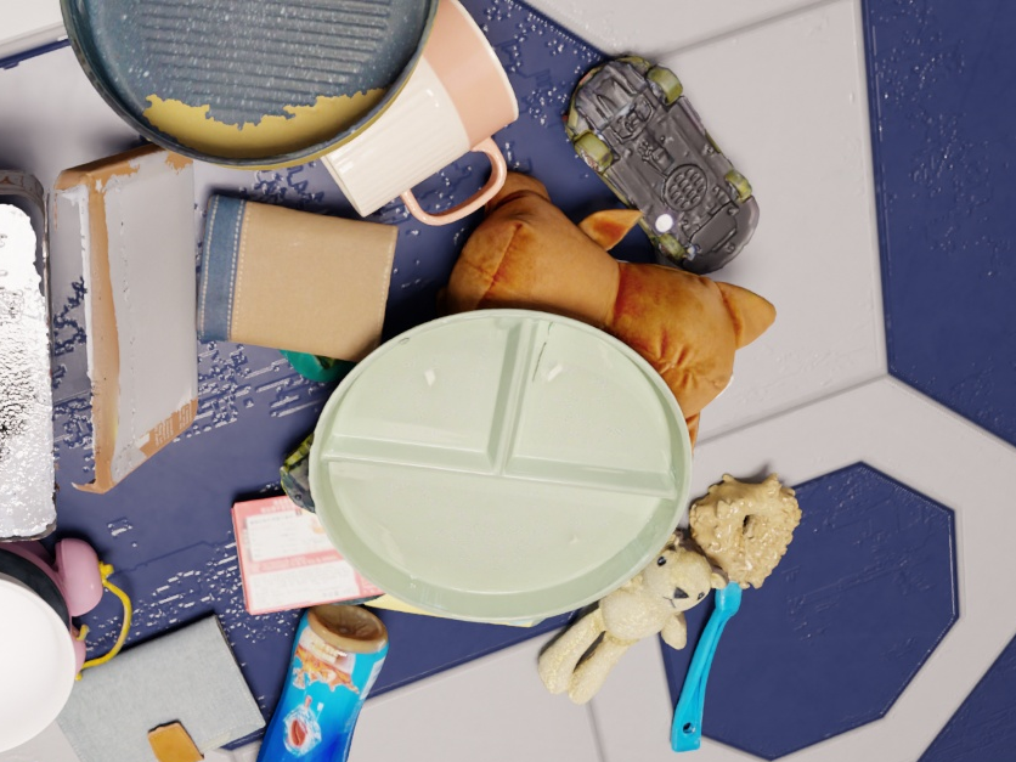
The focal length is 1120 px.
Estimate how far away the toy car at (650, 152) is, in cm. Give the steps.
Opposite edges: (590, 68), (737, 254)
Actual span ~ 15.0 cm
Span in the image = sqrt((737 - 590)**2 + (254 - 68)**2) = 237 px
Depth = focal length * actual span / span in the image = 1120 * 15.0 / 237 = 70.9 cm
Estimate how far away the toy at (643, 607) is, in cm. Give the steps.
Opposite edges: (551, 693), (705, 557)
Actual span ~ 15.2 cm
Span in the image = sqrt((705 - 551)**2 + (693 - 557)**2) = 205 px
Depth = focal length * actual span / span in the image = 1120 * 15.2 / 205 = 83.0 cm
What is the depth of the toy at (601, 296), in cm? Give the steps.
Opposite edges: (468, 236), (732, 377)
Actual span ~ 18.7 cm
Span in the image = sqrt((732 - 468)**2 + (377 - 236)**2) = 299 px
Depth = focal length * actual span / span in the image = 1120 * 18.7 / 299 = 70.0 cm
